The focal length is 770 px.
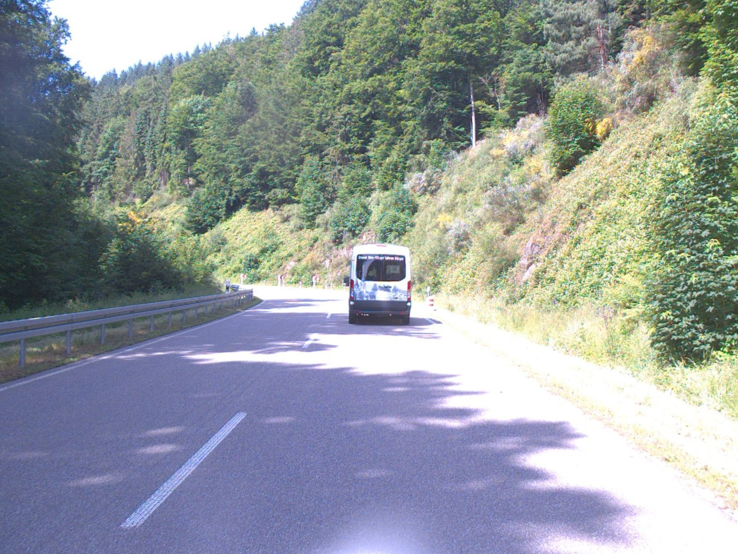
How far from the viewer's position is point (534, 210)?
37.7 metres

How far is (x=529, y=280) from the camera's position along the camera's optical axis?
98.0 ft

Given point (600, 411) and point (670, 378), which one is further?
point (670, 378)

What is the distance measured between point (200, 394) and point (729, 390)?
6926 millimetres

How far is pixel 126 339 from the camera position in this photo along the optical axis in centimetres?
1870

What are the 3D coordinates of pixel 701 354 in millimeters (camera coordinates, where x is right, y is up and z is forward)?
(5312, -1180, 12094)

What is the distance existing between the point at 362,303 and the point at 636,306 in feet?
33.0

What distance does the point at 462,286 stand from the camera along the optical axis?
42515 millimetres

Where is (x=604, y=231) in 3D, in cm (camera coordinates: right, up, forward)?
(781, 145, 2529)

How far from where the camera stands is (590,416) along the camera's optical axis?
27.9ft

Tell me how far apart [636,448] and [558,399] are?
2860 mm

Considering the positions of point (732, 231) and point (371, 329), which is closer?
point (732, 231)

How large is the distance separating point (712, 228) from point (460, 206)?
54842 mm

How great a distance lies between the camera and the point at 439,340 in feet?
60.6

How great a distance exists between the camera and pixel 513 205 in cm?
3848

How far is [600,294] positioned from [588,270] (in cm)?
240

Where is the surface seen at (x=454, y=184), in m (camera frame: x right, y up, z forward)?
(8.14, 8.36, 72.72)

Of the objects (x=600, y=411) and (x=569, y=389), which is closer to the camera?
(x=600, y=411)

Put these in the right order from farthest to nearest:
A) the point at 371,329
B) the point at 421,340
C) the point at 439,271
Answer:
1. the point at 439,271
2. the point at 371,329
3. the point at 421,340

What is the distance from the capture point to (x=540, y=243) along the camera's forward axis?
30883mm

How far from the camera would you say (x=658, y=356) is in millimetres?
12709

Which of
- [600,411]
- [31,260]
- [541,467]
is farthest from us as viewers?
[31,260]

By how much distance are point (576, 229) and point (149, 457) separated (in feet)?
79.3
